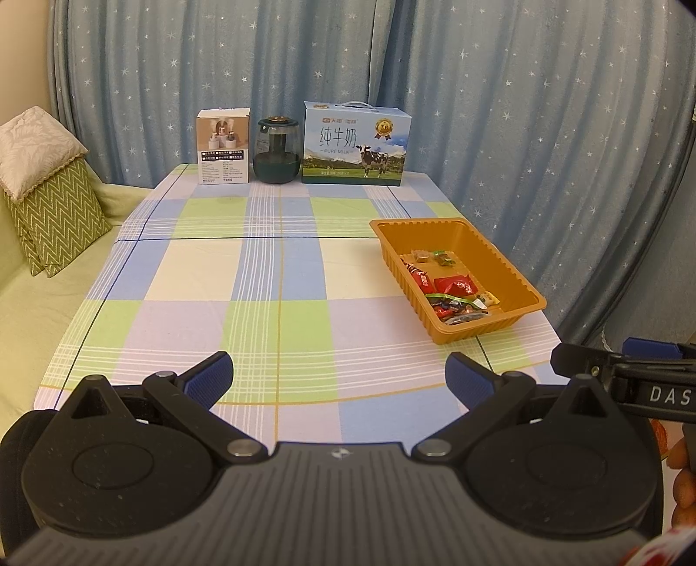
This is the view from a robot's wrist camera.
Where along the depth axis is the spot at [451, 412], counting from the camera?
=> Roughly 359 millimeters.
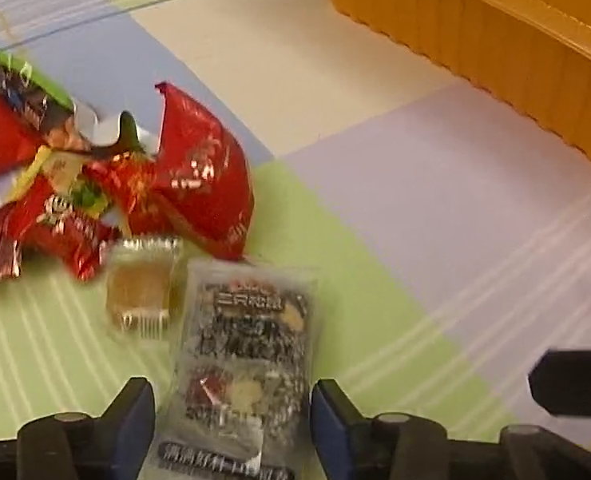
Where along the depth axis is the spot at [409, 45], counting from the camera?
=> Roughly 332 millimeters.
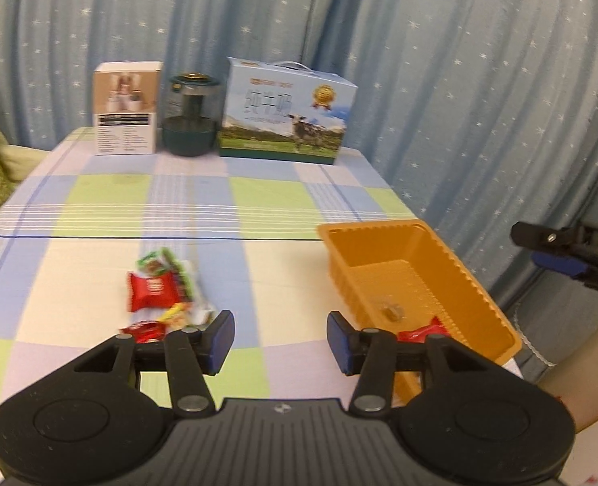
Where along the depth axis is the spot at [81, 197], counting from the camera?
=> Roughly 407 millimeters.
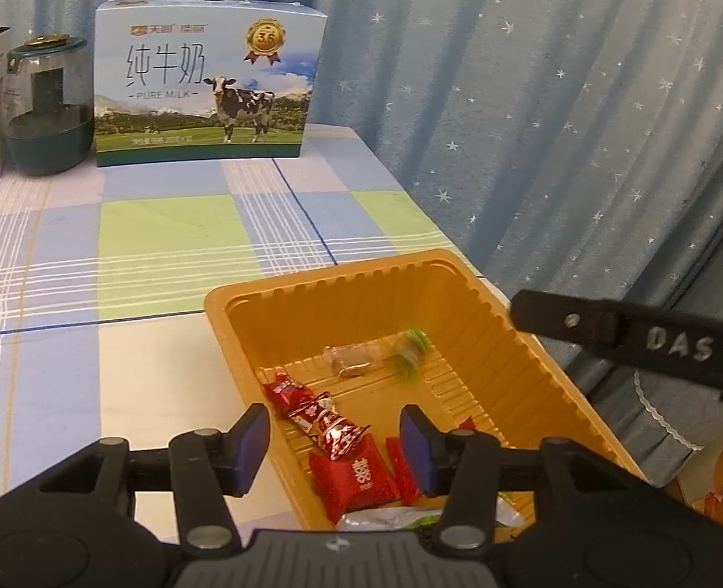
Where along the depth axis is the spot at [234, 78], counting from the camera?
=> Roughly 458 millimeters.
